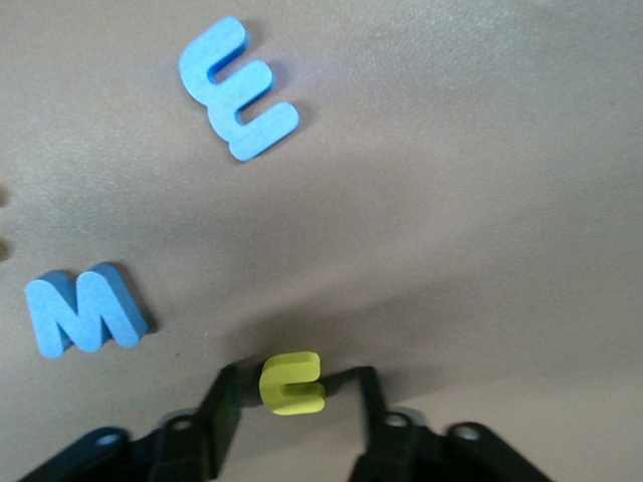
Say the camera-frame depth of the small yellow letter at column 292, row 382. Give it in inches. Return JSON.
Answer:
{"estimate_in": 5.7}
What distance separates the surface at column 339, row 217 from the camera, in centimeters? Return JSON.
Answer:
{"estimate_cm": 13.4}
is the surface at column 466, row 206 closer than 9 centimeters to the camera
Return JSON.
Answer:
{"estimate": false}
